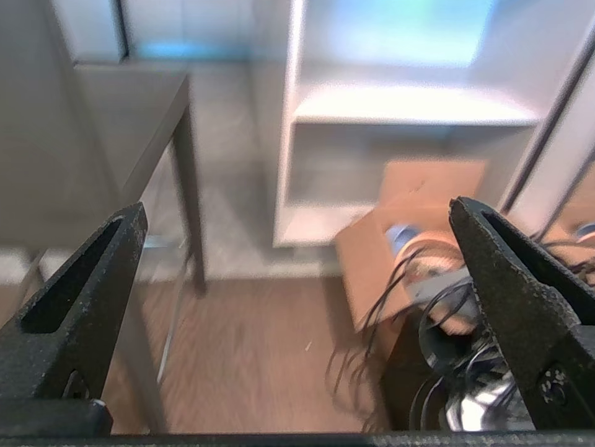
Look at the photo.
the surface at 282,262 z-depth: 1.093 meters
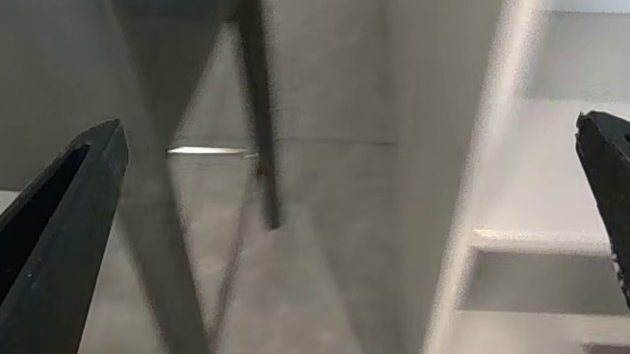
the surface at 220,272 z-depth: 0.994 meters
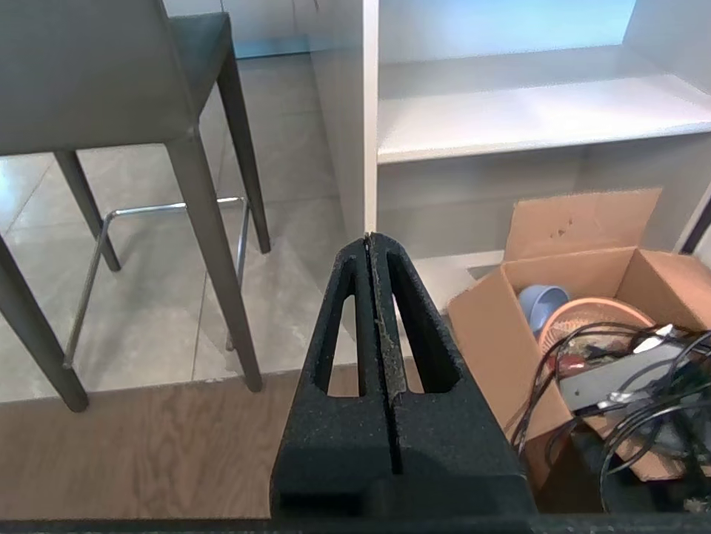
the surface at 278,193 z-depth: 1.381 meters
